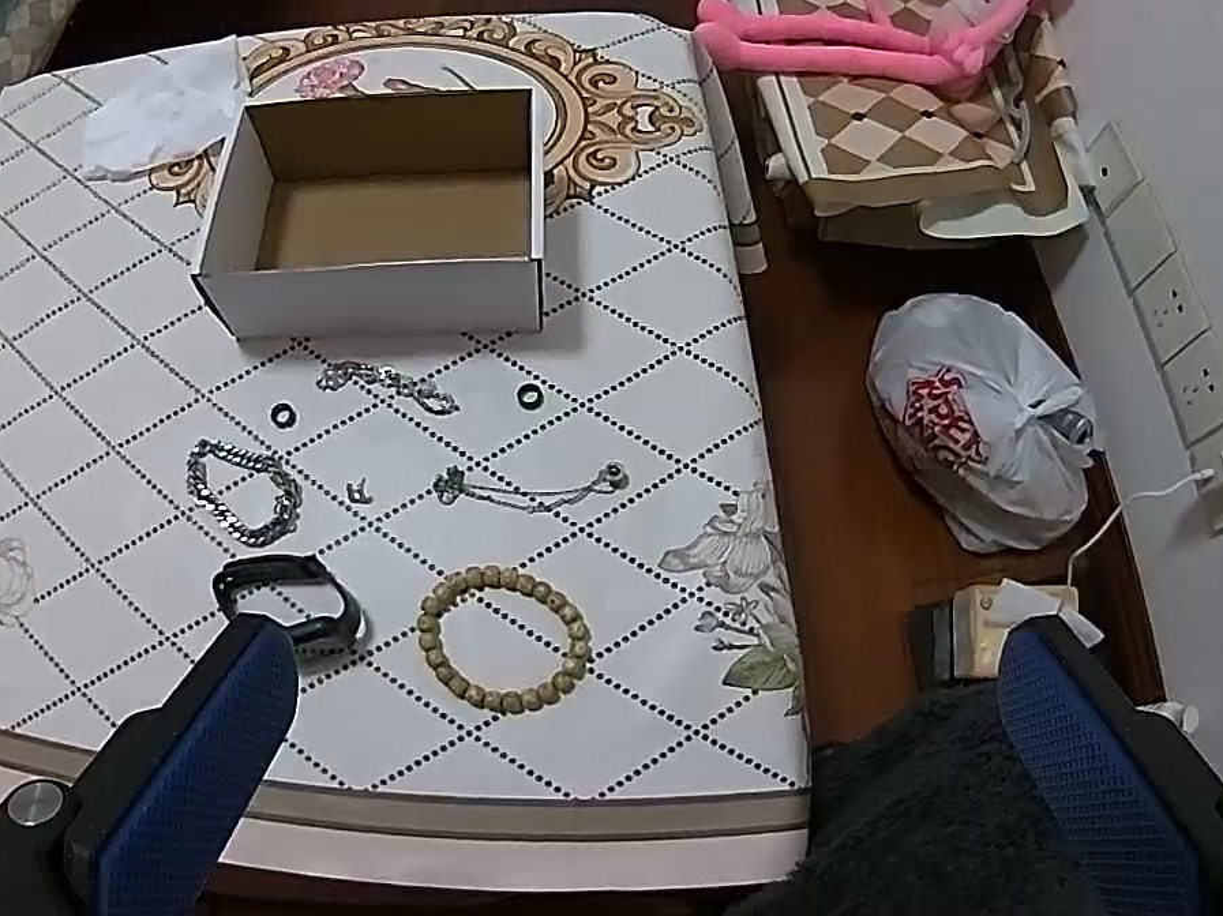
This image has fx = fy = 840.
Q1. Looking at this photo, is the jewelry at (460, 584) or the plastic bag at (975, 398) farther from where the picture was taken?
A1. plastic bag

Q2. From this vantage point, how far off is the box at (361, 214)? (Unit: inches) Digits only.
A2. 18.8

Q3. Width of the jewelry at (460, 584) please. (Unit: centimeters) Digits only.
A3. 8.2

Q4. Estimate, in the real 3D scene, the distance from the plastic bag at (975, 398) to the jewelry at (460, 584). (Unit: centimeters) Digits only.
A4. 55.2

